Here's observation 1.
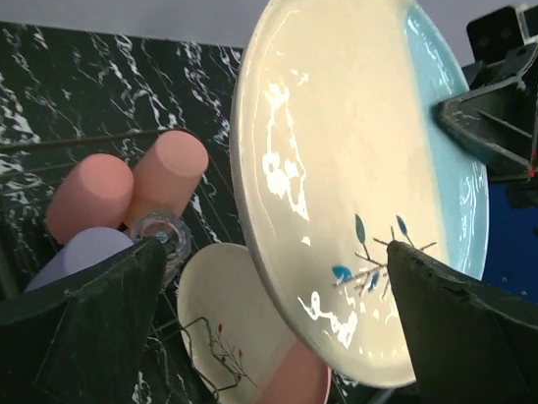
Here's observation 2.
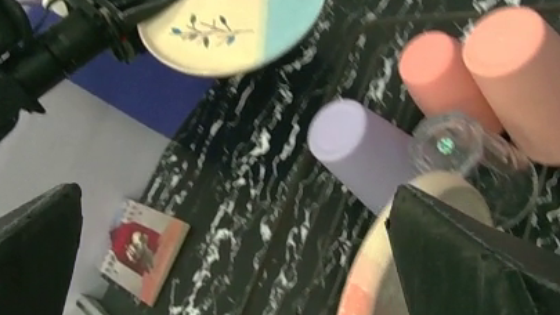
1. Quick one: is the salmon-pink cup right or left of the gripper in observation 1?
left
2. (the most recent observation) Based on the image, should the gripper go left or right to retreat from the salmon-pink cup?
left
